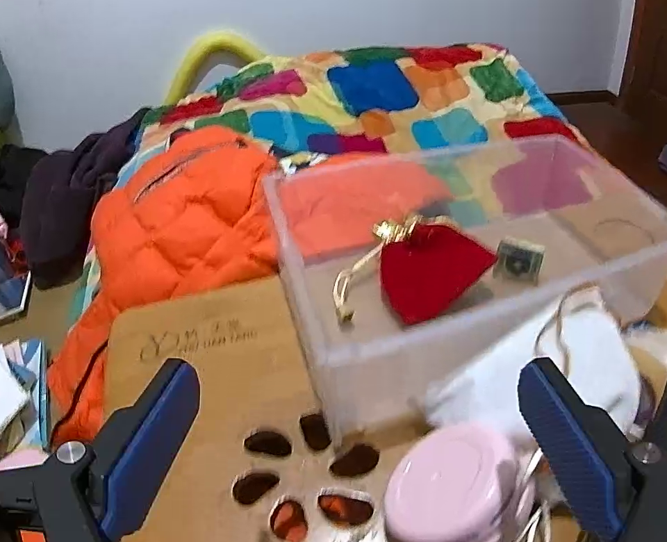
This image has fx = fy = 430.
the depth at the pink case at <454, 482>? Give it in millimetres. It's about 146 millimetres away.
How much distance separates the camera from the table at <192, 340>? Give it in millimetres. That's 280 millimetres.
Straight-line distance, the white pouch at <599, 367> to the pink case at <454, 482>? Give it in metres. Straight line: 0.083 metres.
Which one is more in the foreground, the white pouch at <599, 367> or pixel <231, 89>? Should be the white pouch at <599, 367>.
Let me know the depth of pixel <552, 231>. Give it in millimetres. It's 345 millimetres away.
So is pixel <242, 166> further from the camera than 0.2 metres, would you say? Yes
